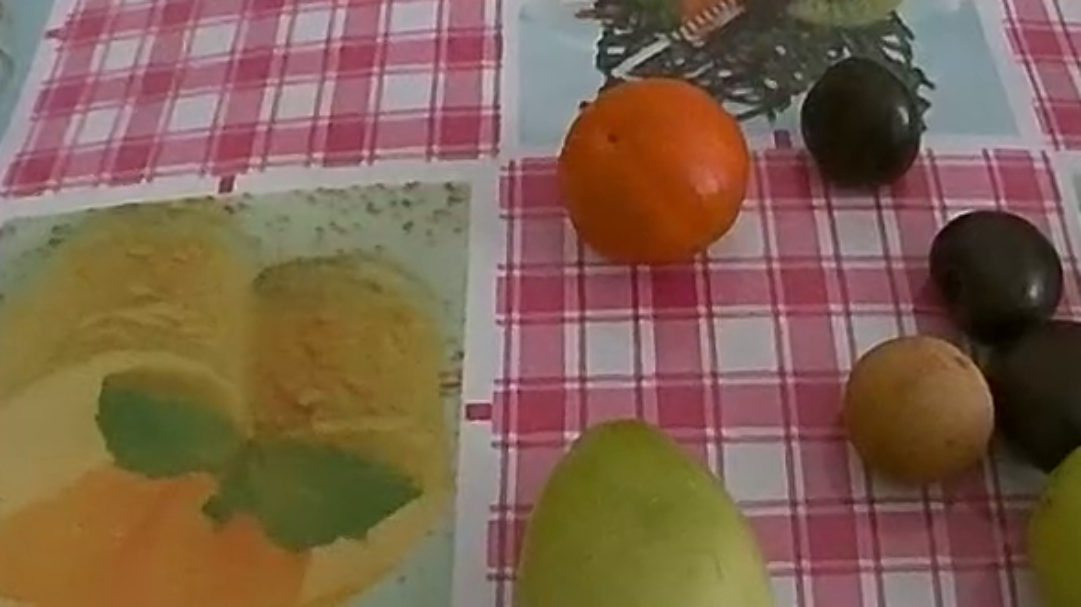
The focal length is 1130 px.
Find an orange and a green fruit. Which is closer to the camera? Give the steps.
Orange: at (656, 167), depth: about 19.8 cm
Green fruit: at (646, 598), depth: about 15.8 cm
Compare the depths: 15.8 < 19.8
Closer: green fruit
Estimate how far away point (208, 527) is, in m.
0.21
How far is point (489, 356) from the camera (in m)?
0.22
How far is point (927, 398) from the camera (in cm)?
17.7
